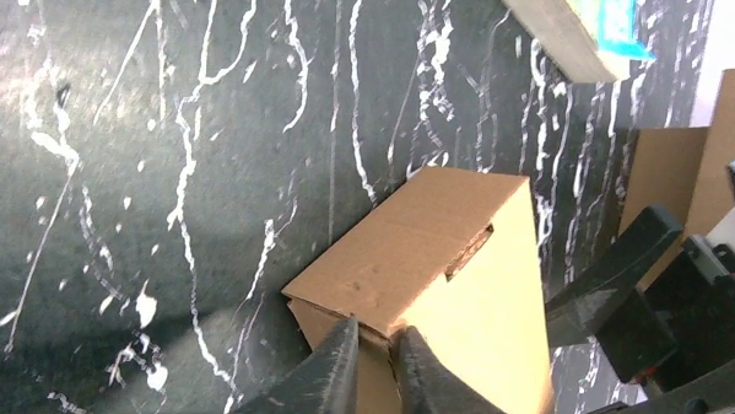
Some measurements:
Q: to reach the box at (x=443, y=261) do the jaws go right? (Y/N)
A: Y.
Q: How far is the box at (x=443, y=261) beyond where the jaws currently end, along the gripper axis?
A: 24 millimetres.
